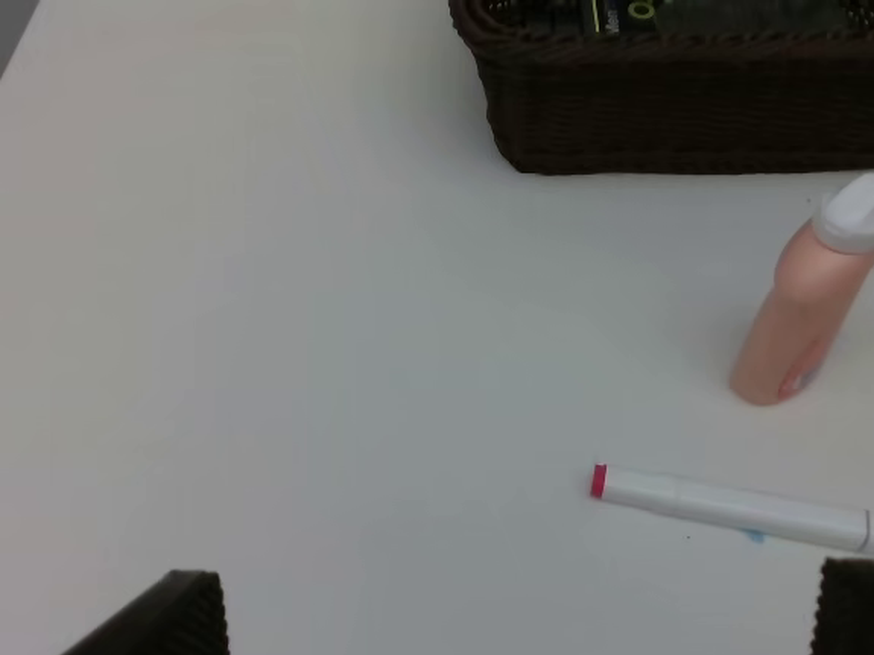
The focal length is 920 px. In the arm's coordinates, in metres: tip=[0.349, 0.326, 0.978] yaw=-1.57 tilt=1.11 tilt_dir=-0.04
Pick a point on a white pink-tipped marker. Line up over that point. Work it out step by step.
White pink-tipped marker: at (768, 512)
Going straight down, the gripper lands: below the picture
Error right in the picture ≈ 0.137 m
Error up in the picture ≈ 0.157 m
Picture right, in the arm's axes = (cos(yaw), sin(yaw)) = (cos(-1.57), sin(-1.57)) = (0.001, -1.000)
Picture up, in the arm's axes = (-sin(yaw), cos(yaw)) = (1.000, 0.001)
Move = error right * picture right + error up * picture up = 0.137 * (0.001, -1.000) + 0.157 * (1.000, 0.001) = (0.157, -0.137) m
New position = tip + move = (0.349, 0.326) + (0.157, -0.137) = (0.506, 0.189) m
Length of the move = sqrt(0.157^2 + (-0.137)^2) = 0.208 m
Lined up before moving (within 0.02 m)? 0.208 >= 0.02, so no
